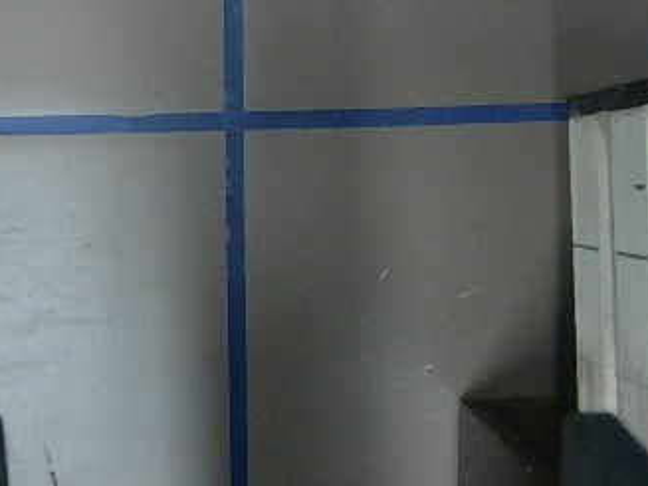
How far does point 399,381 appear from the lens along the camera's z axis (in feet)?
1.701

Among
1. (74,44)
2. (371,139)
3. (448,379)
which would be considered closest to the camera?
(74,44)

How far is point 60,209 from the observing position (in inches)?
18.33

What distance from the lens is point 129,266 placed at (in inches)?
18.82

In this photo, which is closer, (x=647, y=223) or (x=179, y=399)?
(x=647, y=223)

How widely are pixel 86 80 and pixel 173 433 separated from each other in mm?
194

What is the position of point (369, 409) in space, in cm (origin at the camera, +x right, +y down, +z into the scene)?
(2.4, 9.1, 51.8)

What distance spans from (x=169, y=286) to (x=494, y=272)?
176 mm

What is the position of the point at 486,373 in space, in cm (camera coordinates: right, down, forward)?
(8.8, 7.2, 52.7)

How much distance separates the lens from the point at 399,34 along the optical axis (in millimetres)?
483

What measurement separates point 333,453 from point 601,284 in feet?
0.632

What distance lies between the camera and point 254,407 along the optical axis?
505 mm

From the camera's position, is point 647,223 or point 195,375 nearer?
point 647,223

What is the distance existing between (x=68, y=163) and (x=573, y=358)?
0.296m

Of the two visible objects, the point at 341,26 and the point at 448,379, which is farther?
the point at 448,379

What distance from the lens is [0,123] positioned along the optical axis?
0.452 meters

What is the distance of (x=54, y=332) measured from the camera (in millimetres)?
477

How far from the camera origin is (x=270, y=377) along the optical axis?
0.504 metres

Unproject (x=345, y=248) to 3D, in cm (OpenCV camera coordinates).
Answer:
(1.1, 0.3, 49.9)

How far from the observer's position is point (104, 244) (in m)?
0.473

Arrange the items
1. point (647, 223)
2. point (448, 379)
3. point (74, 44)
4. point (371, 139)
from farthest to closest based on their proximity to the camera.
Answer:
point (448, 379), point (371, 139), point (74, 44), point (647, 223)

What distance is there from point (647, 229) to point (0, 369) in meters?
0.319

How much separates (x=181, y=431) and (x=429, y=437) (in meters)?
0.137
